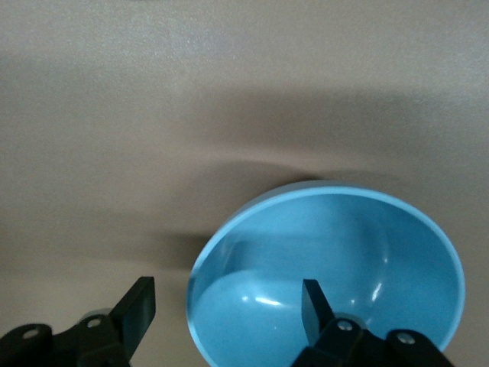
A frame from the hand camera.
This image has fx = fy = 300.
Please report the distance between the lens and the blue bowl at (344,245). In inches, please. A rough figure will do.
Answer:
I'd estimate 7 inches.
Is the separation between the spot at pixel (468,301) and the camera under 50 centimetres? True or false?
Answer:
True
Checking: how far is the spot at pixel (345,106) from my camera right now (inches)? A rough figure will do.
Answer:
Looks like 7 inches.
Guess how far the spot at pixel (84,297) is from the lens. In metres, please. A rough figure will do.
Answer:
0.22 metres.
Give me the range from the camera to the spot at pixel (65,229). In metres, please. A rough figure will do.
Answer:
Maybe 0.20 metres.
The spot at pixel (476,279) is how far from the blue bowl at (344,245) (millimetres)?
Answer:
101 millimetres or so.
